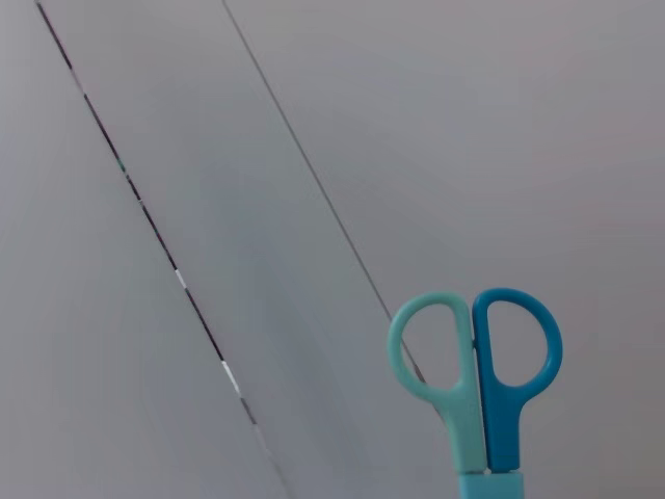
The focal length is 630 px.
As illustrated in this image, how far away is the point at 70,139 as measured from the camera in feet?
2.753

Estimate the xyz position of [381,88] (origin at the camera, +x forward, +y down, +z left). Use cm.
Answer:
(48.7, -12.5, -3.3)

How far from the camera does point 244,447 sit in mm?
878

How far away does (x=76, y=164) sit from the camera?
33.14 inches

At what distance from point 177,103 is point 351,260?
28.7 centimetres

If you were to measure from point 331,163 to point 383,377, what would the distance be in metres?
0.215

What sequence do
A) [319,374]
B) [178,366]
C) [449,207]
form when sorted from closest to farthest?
[449,207] < [319,374] < [178,366]

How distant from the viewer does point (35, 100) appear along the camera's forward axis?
82.1 cm

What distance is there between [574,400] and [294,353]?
35.2 cm

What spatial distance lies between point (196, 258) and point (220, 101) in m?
0.248

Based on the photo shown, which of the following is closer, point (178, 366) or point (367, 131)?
point (367, 131)

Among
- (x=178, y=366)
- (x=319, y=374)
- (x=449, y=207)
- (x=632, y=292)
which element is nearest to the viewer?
(x=632, y=292)

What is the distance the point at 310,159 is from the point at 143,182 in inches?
13.82

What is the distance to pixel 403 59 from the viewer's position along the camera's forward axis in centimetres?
46.4

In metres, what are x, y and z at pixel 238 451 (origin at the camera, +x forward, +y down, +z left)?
(0.874, 0.277, 0.140)

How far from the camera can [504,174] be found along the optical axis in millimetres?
433

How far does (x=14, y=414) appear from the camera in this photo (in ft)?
2.473

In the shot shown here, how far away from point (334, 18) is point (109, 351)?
1.763 ft

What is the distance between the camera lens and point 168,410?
84.4cm

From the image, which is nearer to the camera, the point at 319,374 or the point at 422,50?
the point at 422,50

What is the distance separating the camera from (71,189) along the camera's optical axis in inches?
32.89

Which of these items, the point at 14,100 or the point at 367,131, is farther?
the point at 14,100

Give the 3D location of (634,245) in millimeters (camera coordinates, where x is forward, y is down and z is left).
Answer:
(383, -3, -178)
